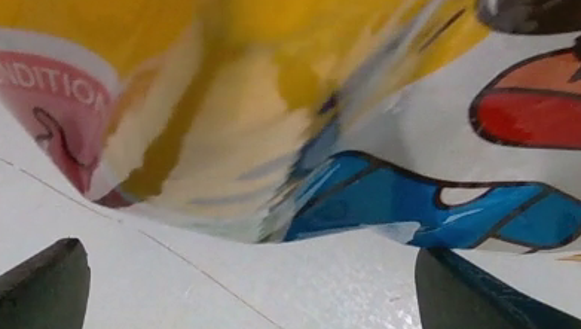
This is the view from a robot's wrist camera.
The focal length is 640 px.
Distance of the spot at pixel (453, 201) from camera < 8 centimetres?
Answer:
no
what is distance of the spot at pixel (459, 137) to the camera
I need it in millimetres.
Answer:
90
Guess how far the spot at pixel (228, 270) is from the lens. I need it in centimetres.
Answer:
24.2
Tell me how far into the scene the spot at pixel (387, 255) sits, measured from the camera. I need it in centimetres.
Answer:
27.8
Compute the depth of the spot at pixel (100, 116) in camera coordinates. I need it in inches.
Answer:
3.0
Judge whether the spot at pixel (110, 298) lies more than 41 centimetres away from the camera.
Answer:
no
